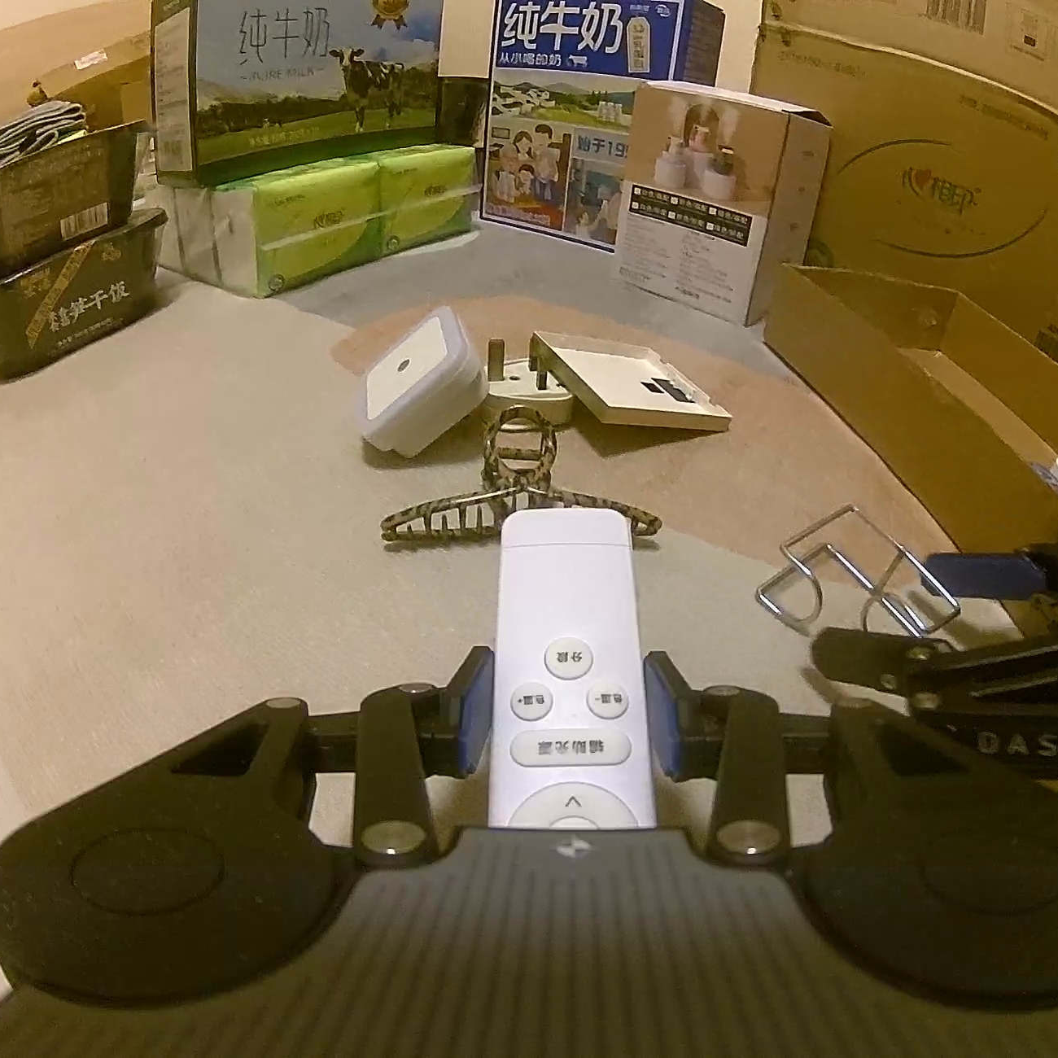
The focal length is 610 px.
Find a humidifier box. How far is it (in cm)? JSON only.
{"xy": [710, 195], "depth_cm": 41.0}
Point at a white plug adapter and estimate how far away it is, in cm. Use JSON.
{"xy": [527, 382], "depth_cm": 30.7}
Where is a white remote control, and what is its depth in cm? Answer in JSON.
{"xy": [568, 618], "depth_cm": 15.4}
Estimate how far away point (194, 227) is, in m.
0.41
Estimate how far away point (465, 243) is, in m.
0.55
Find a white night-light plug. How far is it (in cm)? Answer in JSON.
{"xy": [417, 391], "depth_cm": 25.4}
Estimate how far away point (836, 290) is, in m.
0.41
